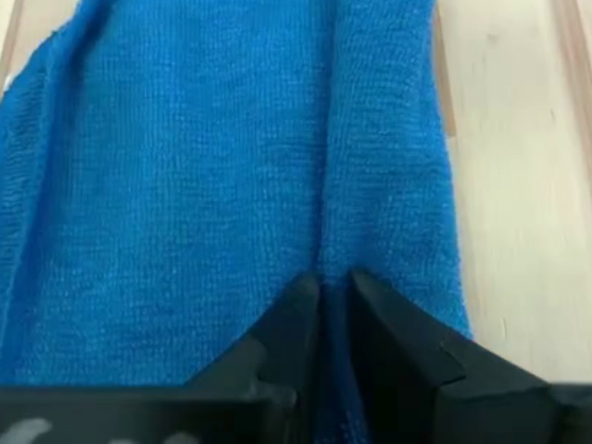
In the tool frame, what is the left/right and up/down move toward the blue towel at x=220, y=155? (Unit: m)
left: 0.03, up: 0.03

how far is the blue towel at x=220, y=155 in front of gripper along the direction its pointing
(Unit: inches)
1

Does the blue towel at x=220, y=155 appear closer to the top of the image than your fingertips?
yes

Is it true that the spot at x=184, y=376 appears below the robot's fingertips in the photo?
yes

